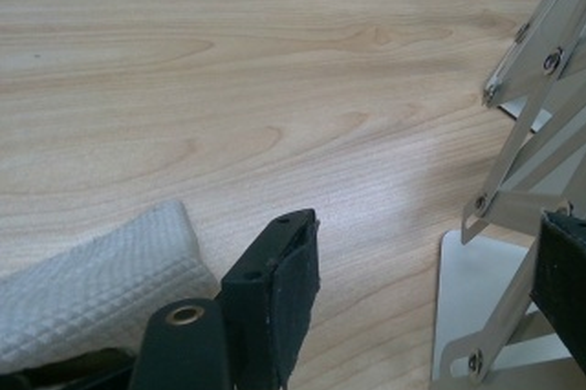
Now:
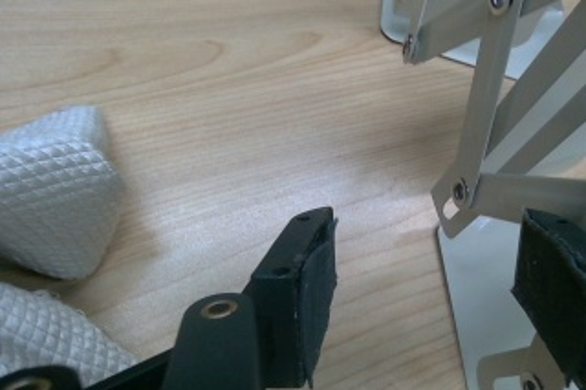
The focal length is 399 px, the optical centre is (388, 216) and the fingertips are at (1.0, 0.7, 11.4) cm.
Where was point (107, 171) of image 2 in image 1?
[203, 273]
